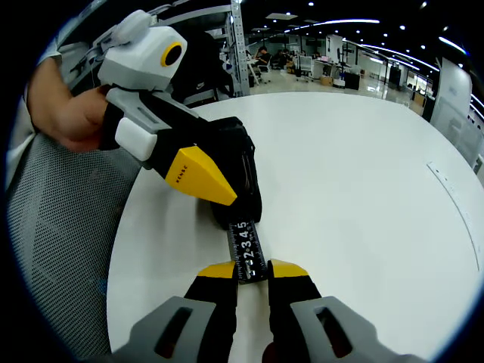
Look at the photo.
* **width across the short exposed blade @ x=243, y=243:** 0.9 inches.
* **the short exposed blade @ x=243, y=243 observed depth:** 4.7 inches.
